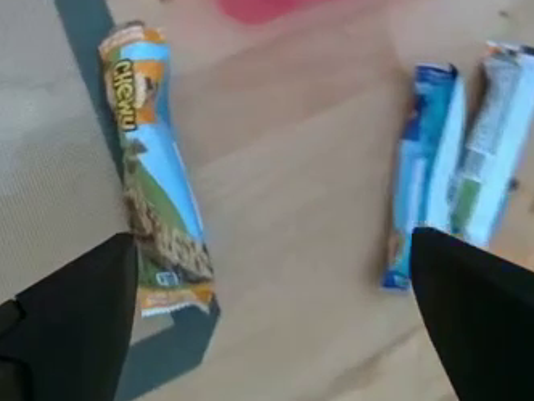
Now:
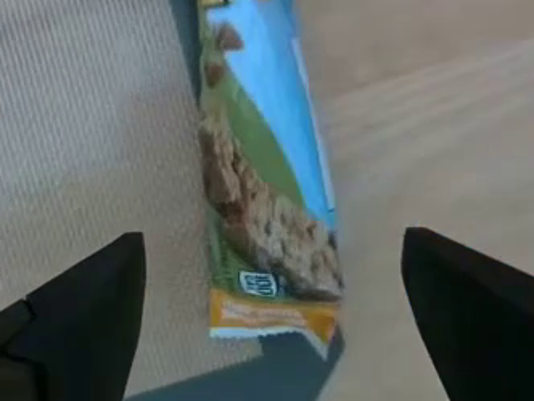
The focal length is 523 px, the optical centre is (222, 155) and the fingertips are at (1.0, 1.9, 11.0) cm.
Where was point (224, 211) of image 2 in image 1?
[143, 240]
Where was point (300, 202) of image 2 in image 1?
[185, 230]
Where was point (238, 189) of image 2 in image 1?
[151, 227]
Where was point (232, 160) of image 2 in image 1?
[146, 211]
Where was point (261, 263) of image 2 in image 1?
[167, 266]
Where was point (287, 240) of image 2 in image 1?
[181, 251]
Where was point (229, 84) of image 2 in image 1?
[141, 171]
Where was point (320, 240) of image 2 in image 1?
[198, 249]
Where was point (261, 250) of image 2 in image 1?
[167, 259]
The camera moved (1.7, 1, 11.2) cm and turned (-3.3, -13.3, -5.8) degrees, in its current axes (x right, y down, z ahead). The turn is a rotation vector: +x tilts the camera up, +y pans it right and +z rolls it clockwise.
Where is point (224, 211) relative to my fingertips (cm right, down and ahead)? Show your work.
In image 1: (143, 240)
Lens distortion: small
Without the rotation = (143, 240) rotated by (3.3, 13.3, 5.8) degrees = (259, 206)
Shift in x = 259 - 224 = 35 px
Pixels from centre = 259 - 222 = 37 px
Depth = (focal length · move right - pixels from centre · move ahead) / shift = (523 · 1.7 - 37 · 11.2) / 35 = (889.1 - 414.4) / 35 = 474.7 / 35 = 13.6 cm
Right of the camera = (x - centre x) · depth / focal length = (224 - 222) · 13.6 / 523 = 0.1 cm
Down from the camera = (y - centre y) · depth / focal length = (211 - 155) · 13.6 / 523 = 1.5 cm
Offset = (right, down, depth) - fingertips = (0.1, 1.5, 13.6) - (1.0, 1.9, 11.0) = (-0.9, -0.4, 2.6) cm
Is that point where the fingertips would close? no
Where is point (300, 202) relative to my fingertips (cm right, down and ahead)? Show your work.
In image 1: (185, 230)
Lens distortion: small
Without the rotation = (185, 230) rotated by (3.3, 13.3, 5.8) degrees = (301, 202)
Shift in x = 301 - 300 = 1 px, too small to triangulate
Depth ≈ 12.9 cm
Right of the camera = (x - centre x) · depth / focal length = (300 - 222) · 12.9 / 523 = 1.9 cm
Down from the camera = (y - centre y) · depth / focal length = (202 - 155) · 12.9 / 523 = 1.2 cm
Offset = (right, down, depth) - fingertips = (1.9, 1.2, 12.9) - (1.0, 1.9, 11.0) = (0.9, -0.7, 1.9) cm
Is that point where the fingertips would close? no
